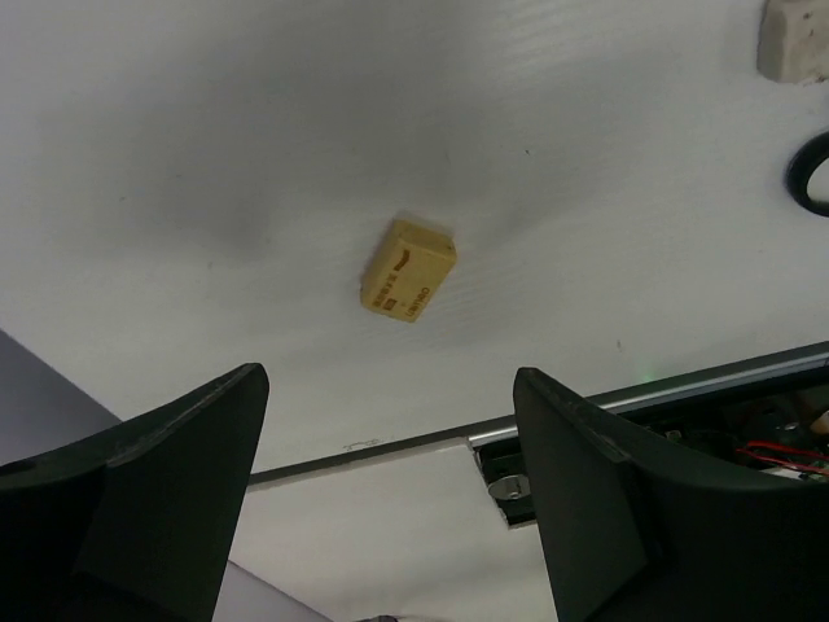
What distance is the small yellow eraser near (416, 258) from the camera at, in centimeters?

16.5 cm from the camera.

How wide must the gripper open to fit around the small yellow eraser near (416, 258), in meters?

0.024 m wide.

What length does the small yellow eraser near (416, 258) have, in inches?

About 1.3 in, I think.

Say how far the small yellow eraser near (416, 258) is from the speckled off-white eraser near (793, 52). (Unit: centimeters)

Close to 11.5 cm.

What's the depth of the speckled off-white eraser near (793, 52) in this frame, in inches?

Maybe 5.1 in.

